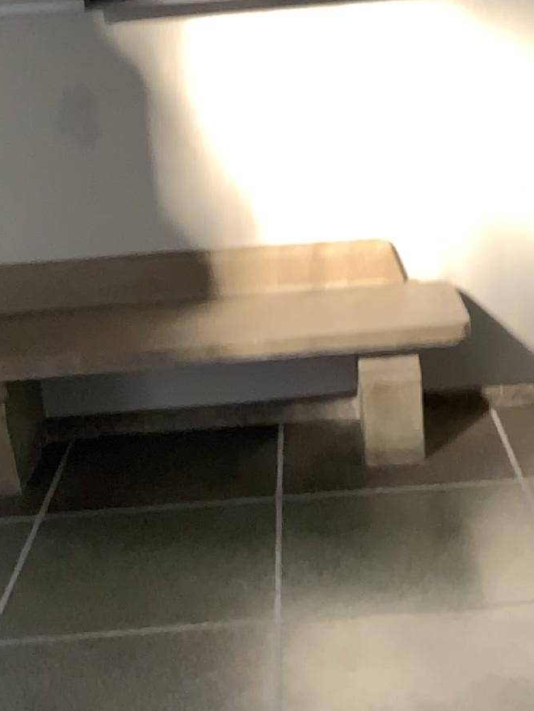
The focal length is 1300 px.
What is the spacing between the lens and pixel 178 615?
315 cm

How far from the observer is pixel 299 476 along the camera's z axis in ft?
12.5

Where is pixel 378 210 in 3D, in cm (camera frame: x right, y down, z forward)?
(35, -46, 412)

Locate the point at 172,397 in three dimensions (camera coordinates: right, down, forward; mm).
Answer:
(-287, 126, 3975)

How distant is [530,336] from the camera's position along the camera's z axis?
4248mm

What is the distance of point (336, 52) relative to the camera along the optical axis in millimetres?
3962

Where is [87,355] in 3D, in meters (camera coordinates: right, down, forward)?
(-0.52, 0.00, 3.78)

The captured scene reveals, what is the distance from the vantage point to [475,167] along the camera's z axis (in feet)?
13.3

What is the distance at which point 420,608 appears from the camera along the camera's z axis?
10.0ft

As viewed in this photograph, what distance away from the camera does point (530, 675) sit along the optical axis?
9.04 feet

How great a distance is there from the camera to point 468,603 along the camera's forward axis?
3069 millimetres

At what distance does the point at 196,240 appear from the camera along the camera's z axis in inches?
164
